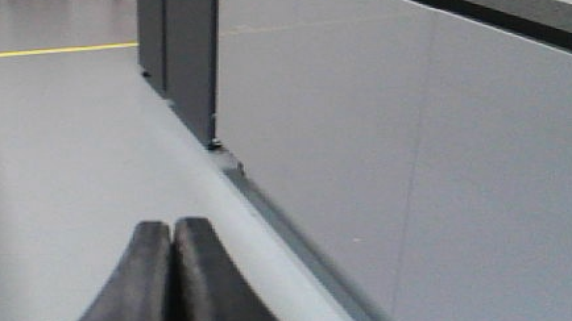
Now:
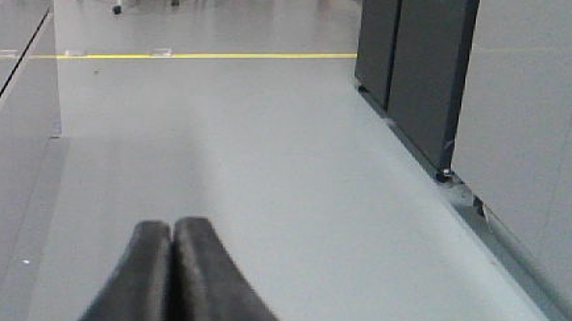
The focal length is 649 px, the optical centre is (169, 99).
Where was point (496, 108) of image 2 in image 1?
[242, 79]
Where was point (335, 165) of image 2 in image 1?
[119, 148]
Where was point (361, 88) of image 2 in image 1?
[145, 74]
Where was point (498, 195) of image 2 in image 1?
[251, 156]
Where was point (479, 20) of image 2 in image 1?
[222, 2]
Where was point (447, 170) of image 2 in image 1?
[215, 139]
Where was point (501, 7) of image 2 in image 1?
out of view
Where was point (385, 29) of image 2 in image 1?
[156, 16]
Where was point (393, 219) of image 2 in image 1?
[170, 190]
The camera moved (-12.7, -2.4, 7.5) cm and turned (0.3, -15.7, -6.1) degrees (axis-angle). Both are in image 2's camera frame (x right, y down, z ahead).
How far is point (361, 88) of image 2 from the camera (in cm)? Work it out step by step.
In image 1: (145, 74)
Lens distortion: small
Corrected for the turn = (145, 74) rotated by (-0.3, 15.7, 6.1) degrees = (328, 84)
Shift in x = 328 - 361 = -33 px
Pixels from centre = 328 - 169 = 159 px
Depth = (focal length × move right - pixels from centre × move ahead) / shift = (649 × (-12.7) - 159 × 7.5) / (-33) = (-8242.3 - 1192.5) / (-33) = -9434.8 / (-33) = 285.9 cm
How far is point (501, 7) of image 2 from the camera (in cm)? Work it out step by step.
In image 1: out of view, so can't triangulate
Depth by eye ≈ 168.6 cm
